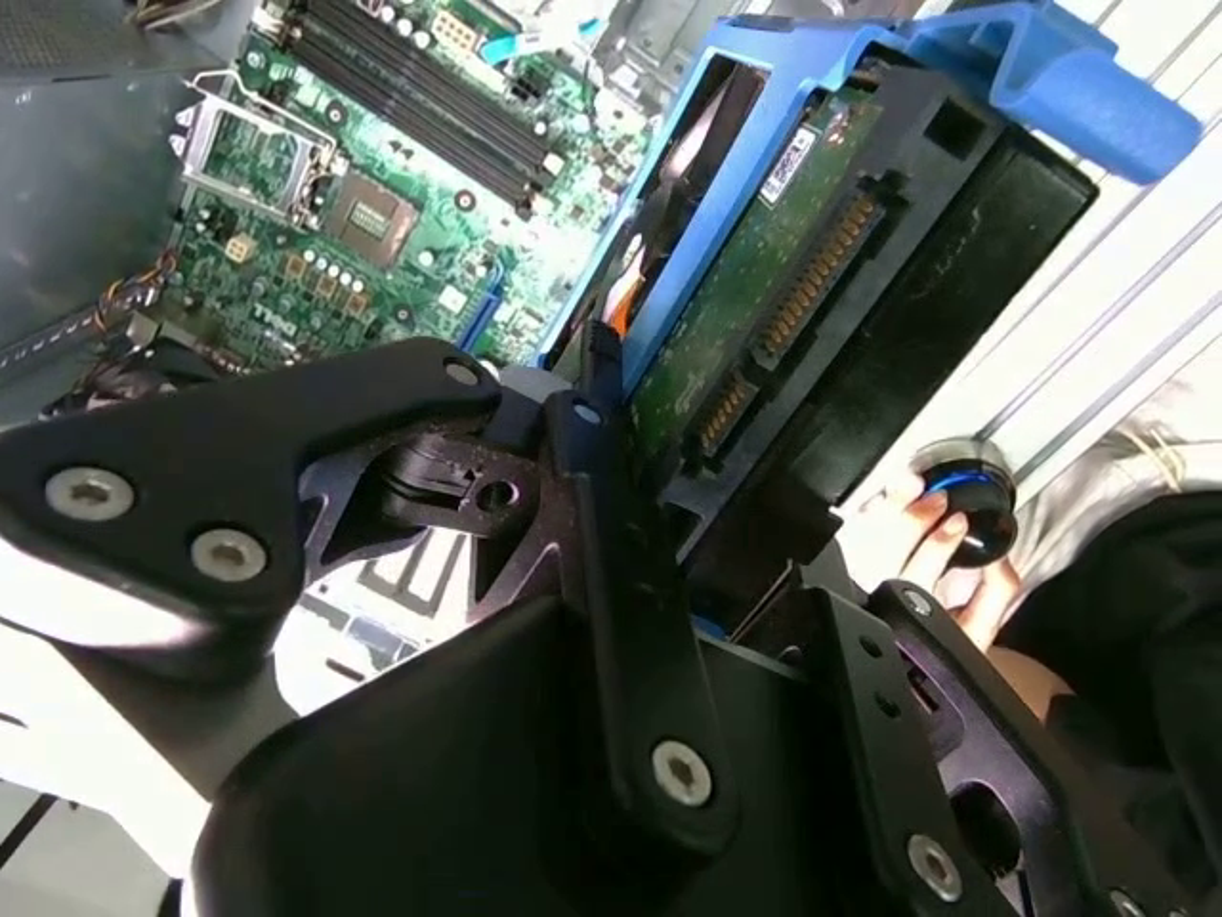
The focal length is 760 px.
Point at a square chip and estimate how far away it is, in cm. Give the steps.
Location: (371, 220)
Edge pixels: (334, 202), (405, 239)
Span in pixels = sqrt((405 - 334)^2 + (239 - 202)^2) = 80 px
True span: about 4.1 cm
Distance = focal length * true span / span in pixels = 760 * 4.1 / 80 = 38.9 cm
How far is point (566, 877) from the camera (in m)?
0.06
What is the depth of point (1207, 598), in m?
0.65
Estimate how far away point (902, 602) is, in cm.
12.4
